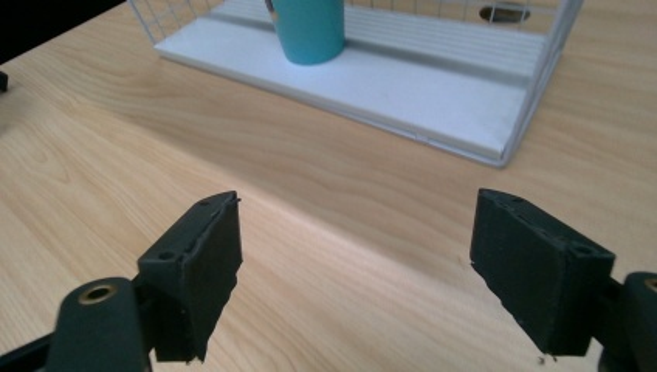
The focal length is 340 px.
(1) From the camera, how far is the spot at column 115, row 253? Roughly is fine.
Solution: 24 centimeters
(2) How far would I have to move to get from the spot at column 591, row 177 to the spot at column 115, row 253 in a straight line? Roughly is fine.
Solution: 34 centimeters
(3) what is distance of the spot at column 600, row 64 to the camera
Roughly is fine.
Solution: 30 centimeters
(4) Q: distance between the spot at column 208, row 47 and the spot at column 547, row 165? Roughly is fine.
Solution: 37 centimeters
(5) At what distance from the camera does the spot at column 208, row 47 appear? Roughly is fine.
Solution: 40 centimeters
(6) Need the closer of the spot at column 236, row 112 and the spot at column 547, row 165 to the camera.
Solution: the spot at column 547, row 165
